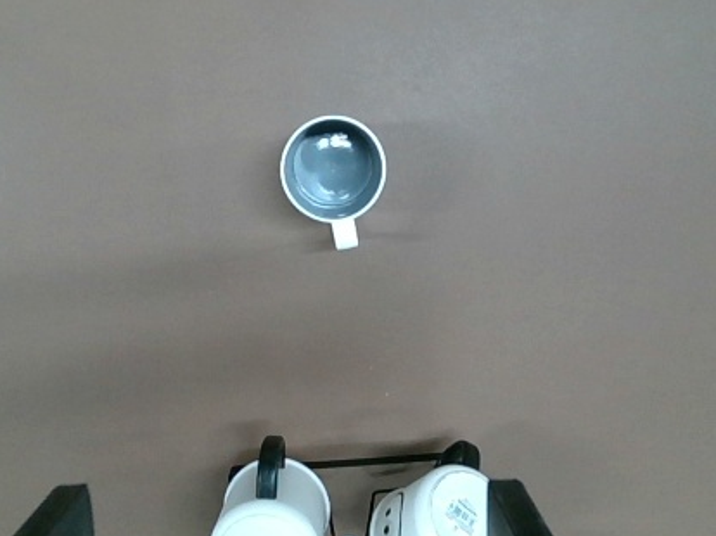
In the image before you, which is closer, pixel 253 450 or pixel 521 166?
pixel 521 166

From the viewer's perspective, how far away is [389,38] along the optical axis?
586 mm

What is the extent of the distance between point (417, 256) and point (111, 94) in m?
0.32

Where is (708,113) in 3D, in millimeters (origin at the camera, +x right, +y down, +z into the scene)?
(314, -139, 603)

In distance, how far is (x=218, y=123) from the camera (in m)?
0.60

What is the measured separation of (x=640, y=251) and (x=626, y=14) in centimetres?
21.2

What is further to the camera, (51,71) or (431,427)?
(431,427)

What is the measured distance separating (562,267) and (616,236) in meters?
0.06

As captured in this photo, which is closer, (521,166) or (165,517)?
(521,166)

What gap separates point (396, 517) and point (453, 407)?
0.458 feet

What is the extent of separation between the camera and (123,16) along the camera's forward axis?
1.893ft

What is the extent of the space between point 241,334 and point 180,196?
14.1 centimetres

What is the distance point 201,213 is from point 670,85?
437mm

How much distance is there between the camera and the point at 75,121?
1.945 ft

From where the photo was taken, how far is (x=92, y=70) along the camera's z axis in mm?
585

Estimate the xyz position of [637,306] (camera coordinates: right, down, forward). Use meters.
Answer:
(0.261, 0.036, 0.635)

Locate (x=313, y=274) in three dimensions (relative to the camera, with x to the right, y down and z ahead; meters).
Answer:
(-0.041, 0.005, 0.624)

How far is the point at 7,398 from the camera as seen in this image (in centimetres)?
64.0

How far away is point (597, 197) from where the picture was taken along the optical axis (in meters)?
0.62

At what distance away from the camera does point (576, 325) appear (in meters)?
0.64

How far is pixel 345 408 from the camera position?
649 mm
